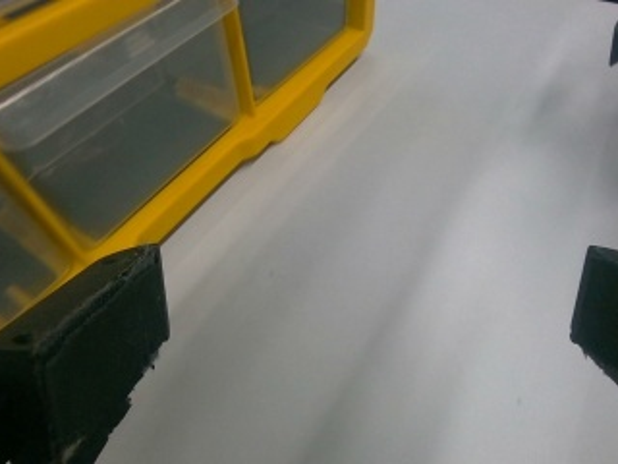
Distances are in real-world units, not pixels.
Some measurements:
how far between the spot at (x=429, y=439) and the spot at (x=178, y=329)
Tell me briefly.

About 12.0 cm.

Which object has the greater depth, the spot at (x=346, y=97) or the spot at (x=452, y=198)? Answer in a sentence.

The spot at (x=346, y=97) is deeper.

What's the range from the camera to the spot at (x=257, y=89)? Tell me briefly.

24.7 cm.

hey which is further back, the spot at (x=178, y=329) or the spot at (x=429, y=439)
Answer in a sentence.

The spot at (x=178, y=329) is more distant.

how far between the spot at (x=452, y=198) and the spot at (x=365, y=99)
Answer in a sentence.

It comes to 10.2 cm.

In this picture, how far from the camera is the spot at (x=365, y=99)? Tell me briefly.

Approximately 29.5 cm.

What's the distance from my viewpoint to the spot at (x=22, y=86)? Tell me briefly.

Roughly 14.0 cm from the viewpoint.

